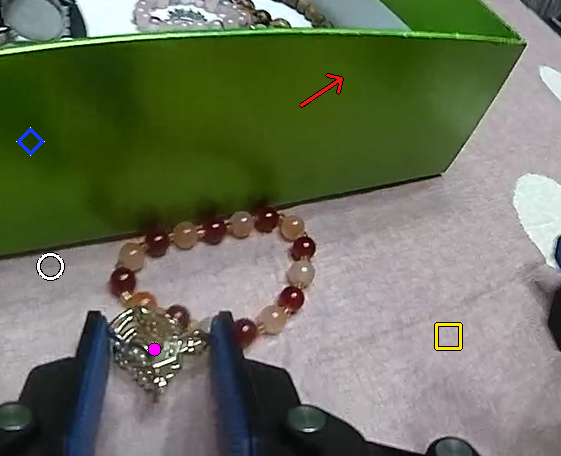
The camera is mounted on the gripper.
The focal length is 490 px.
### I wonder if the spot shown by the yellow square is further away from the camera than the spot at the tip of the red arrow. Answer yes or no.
Yes

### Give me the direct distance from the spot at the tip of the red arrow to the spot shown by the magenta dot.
Around 3.4 in

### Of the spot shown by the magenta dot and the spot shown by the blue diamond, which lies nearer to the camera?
The spot shown by the blue diamond

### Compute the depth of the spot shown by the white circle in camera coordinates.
Around 5.2 in

